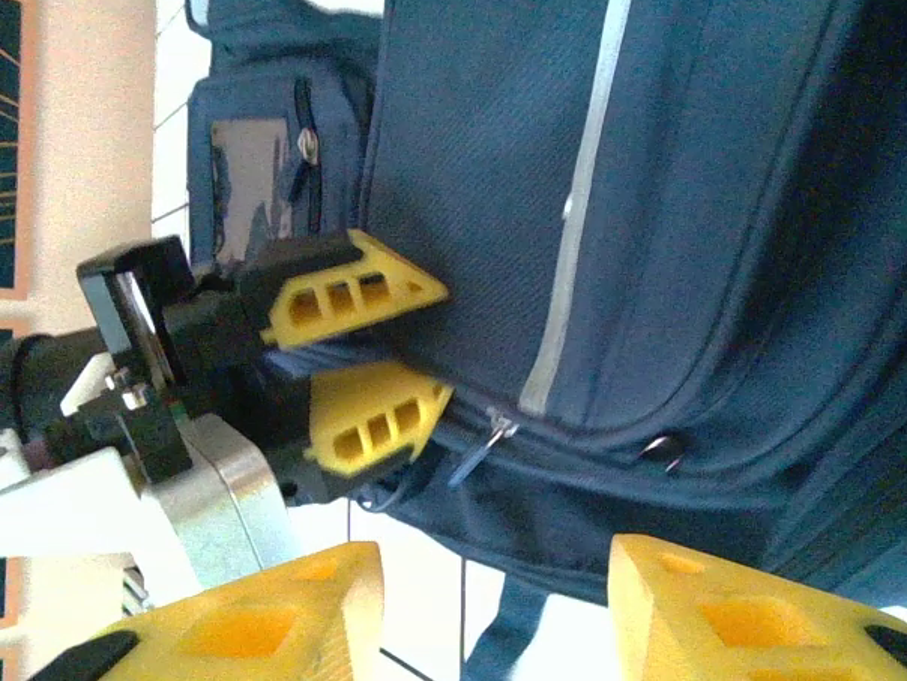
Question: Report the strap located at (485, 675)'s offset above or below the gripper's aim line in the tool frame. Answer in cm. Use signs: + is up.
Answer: -17.3

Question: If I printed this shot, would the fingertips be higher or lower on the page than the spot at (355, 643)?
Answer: higher

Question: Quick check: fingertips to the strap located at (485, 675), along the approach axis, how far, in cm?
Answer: 10.2

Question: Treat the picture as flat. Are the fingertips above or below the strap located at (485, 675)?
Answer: above

